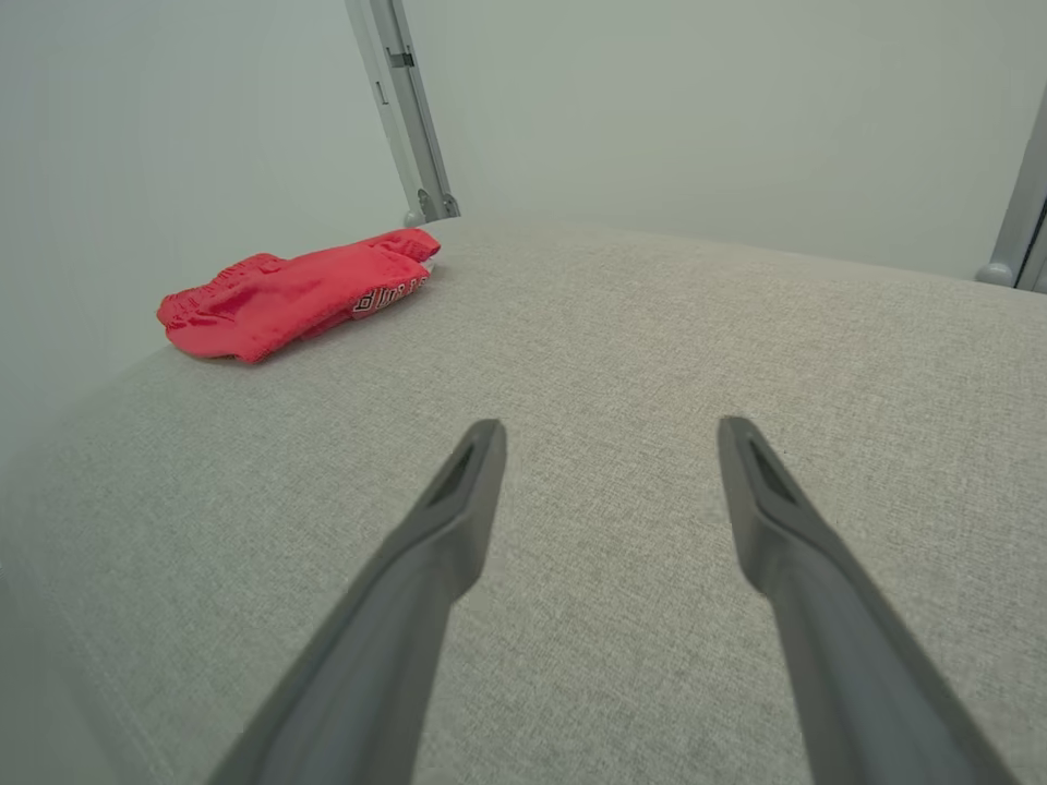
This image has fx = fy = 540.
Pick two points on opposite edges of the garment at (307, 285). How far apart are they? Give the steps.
True size ≈ 22.7 cm
Endpoints: (172, 342), (430, 235)
Size in the image = sqrt((430 - 172)^2 + (342 - 235)^2) = 279 px
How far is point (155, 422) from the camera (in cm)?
35.4
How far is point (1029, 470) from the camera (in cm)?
22.3
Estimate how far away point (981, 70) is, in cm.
55.6
